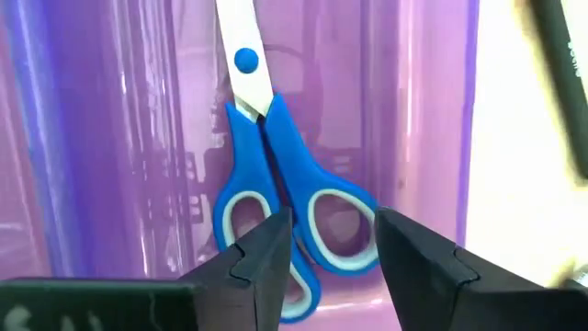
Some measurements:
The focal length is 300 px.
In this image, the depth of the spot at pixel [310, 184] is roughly 13.1 cm.
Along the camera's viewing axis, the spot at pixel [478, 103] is 15.0 cm out.
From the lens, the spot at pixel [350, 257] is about 14.4 cm away.
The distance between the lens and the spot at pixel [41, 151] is 12.3 cm.
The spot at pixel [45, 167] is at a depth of 12.4 cm.
